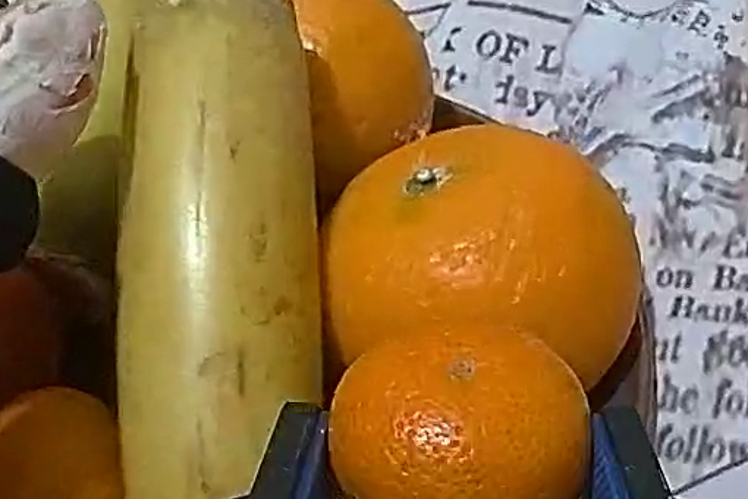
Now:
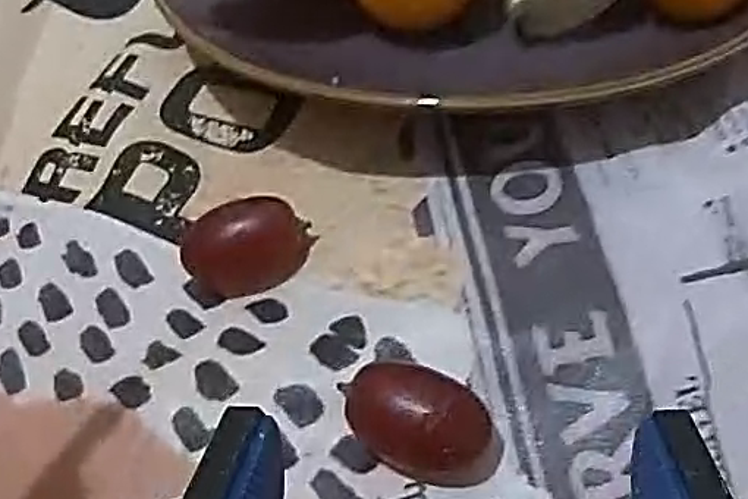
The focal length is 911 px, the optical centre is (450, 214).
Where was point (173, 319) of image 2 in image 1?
out of view
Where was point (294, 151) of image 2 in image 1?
out of view
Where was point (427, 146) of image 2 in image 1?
out of view
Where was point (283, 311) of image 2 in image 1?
out of view
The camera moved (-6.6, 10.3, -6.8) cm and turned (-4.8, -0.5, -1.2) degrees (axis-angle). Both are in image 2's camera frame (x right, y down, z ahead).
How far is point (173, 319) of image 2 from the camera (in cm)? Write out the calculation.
In image 1: out of view, so can't triangulate
Estimated depth ≈ 20.1 cm
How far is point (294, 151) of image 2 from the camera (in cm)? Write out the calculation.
In image 1: out of view, so can't triangulate
Estimated depth ≈ 22.8 cm
